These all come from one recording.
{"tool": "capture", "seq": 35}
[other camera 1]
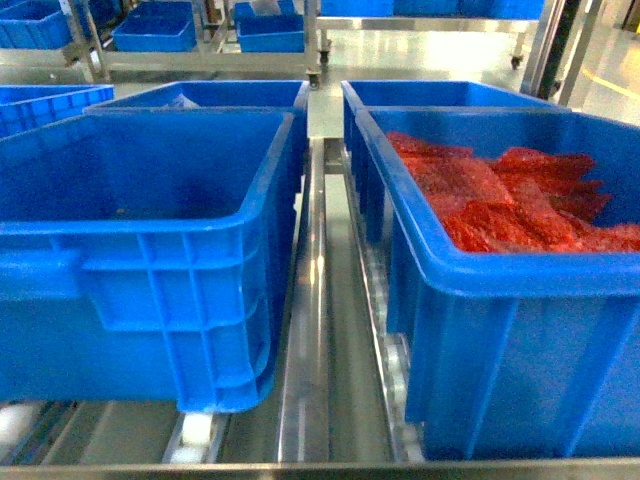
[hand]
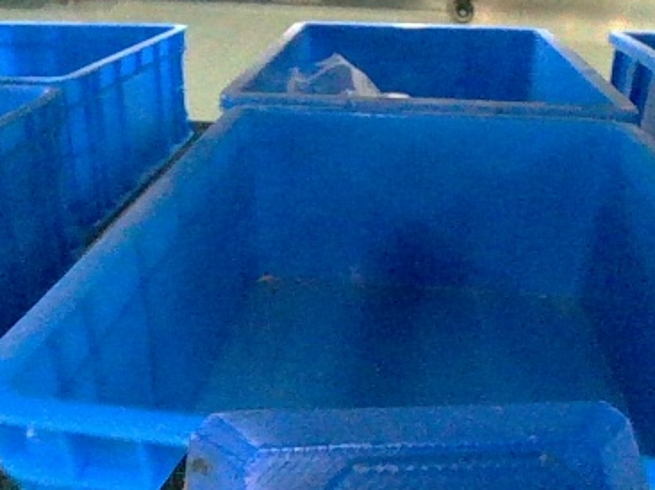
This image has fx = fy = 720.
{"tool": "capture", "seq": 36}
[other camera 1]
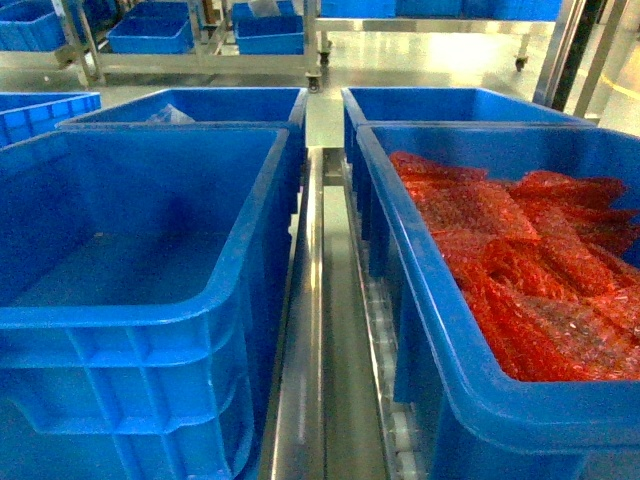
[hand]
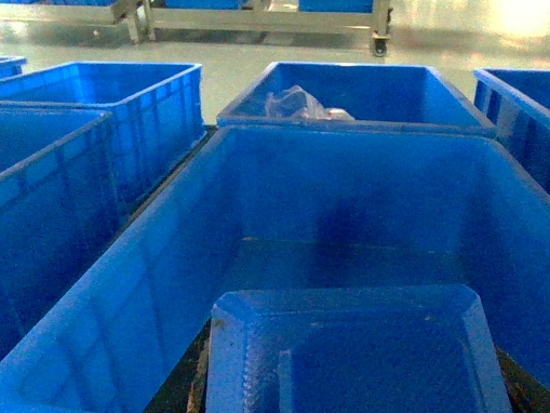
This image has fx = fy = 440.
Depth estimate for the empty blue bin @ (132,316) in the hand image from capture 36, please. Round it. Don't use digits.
twenty-nine centimetres

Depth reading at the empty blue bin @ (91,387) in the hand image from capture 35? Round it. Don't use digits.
thirty-one centimetres

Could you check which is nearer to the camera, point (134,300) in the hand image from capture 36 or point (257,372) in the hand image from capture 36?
point (257,372) in the hand image from capture 36

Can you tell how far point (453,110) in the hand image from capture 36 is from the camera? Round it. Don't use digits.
sixty-eight centimetres

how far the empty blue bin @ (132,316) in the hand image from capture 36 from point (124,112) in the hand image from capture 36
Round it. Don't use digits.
forty-six centimetres

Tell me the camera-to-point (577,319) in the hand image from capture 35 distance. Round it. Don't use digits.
sixty centimetres

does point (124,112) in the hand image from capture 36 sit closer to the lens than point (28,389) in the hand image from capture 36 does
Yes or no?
no

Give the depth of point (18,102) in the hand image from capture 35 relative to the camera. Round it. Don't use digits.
sixty-seven centimetres

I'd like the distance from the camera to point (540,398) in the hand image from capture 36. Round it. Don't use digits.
seven centimetres

